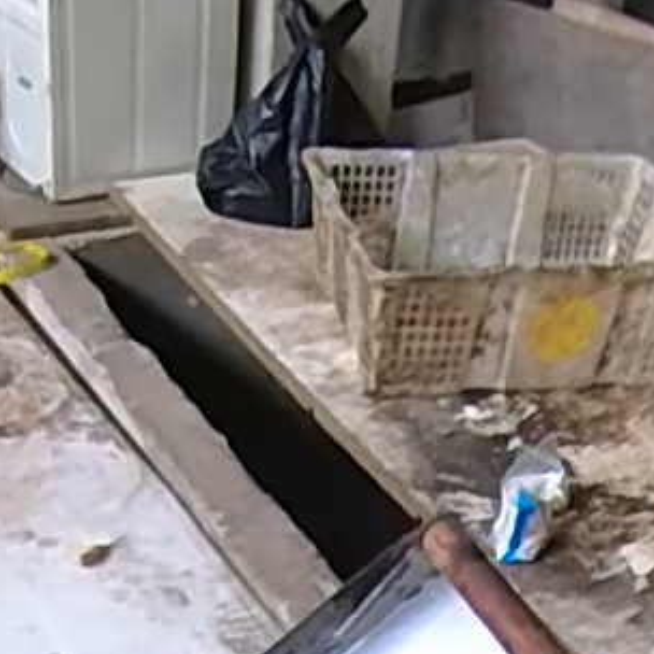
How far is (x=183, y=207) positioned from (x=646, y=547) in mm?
834

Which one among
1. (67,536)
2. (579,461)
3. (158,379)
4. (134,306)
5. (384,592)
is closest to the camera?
(384,592)

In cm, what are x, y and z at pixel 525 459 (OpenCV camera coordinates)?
(19.4, 12.9, 116.1)

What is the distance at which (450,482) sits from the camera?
119.3 centimetres

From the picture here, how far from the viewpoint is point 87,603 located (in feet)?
3.467

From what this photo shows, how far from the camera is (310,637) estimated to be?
617 mm

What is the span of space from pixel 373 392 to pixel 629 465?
28.9 cm

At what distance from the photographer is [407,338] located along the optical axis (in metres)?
1.294

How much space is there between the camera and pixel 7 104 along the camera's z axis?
176.7 cm

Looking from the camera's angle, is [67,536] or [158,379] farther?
[158,379]

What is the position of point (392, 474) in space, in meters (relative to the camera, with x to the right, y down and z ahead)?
(0.067, 0.150, 1.213)

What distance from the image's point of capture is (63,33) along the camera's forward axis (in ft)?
5.774

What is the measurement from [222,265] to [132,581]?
1.835 ft

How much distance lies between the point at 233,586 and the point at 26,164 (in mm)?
935

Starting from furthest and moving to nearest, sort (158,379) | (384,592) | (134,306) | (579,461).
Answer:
1. (134,306)
2. (158,379)
3. (579,461)
4. (384,592)

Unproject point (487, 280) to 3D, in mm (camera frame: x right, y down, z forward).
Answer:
(172, -49, 1285)

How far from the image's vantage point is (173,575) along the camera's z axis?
1095 mm

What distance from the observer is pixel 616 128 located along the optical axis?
1.889m

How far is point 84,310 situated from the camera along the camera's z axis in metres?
1.519

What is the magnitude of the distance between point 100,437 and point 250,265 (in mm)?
374

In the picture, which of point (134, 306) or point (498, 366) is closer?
point (498, 366)

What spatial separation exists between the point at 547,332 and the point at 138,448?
458 millimetres

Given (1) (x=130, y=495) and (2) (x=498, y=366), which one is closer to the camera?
(1) (x=130, y=495)
